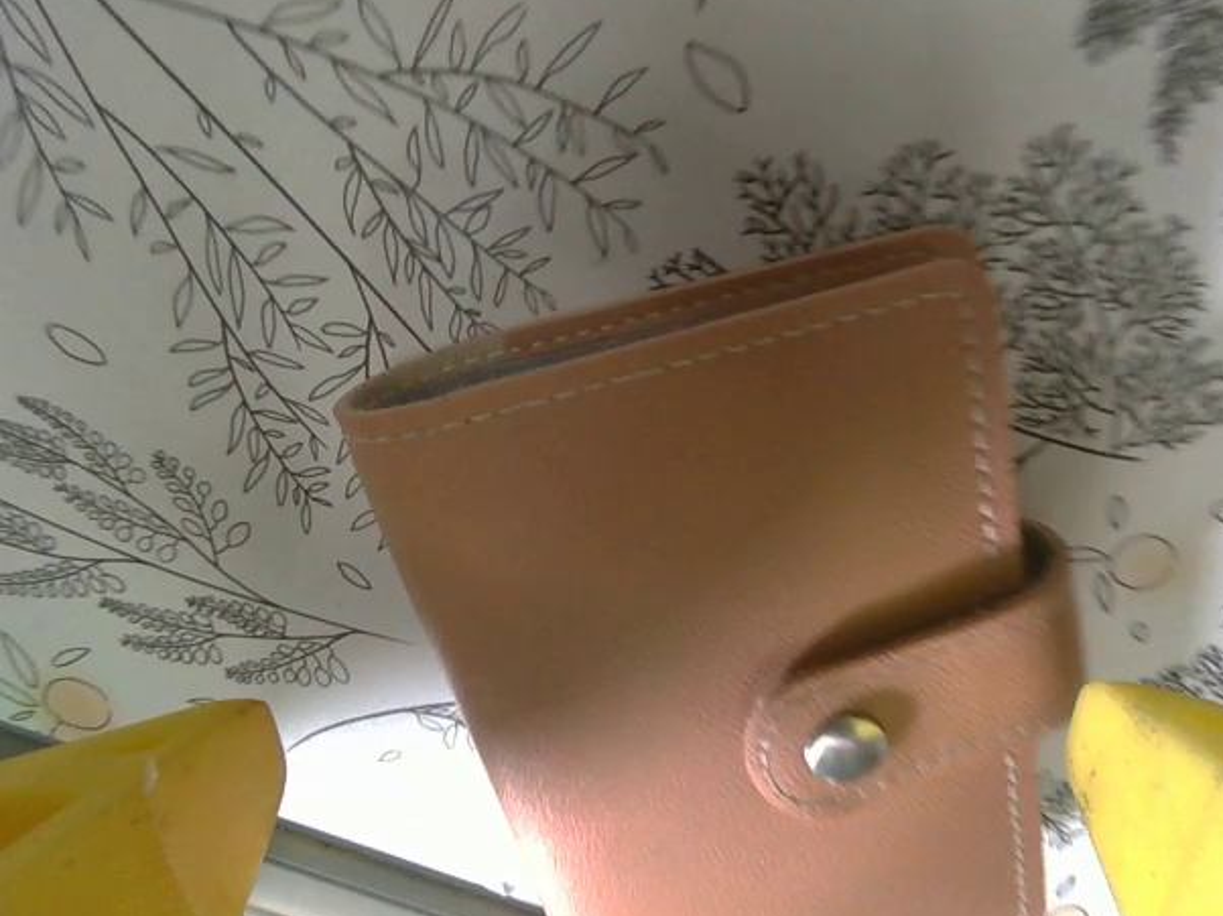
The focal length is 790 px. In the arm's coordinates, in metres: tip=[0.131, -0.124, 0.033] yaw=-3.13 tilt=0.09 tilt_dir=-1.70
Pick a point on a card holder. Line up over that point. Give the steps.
Card holder: pixel (742, 604)
Spot straight below the gripper: (671, 720)
Offset right in the picture ~ 0.008 m
Offset up in the picture ~ 0.017 m
Picture right, in the arm's axes = (cos(yaw), sin(yaw)) = (cos(-3.13), sin(-3.13)) = (-1.000, -0.012)
Picture up, in the arm's axes = (-sin(yaw), cos(yaw)) = (0.012, -1.000)
Move = offset right * picture right + offset up * picture up = 0.008 * (-1.000, -0.012) + 0.017 * (0.012, -1.000) = (-0.008, -0.017) m
Goal = tip + move = (0.131, -0.124) + (-0.008, -0.017) = (0.123, -0.141) m
Distance to move = sqrt((-0.008)**2 + (-0.017)**2) = 0.019 m
Lined up before moving (within 0.02 m)? 0.019 < 0.02, so yes
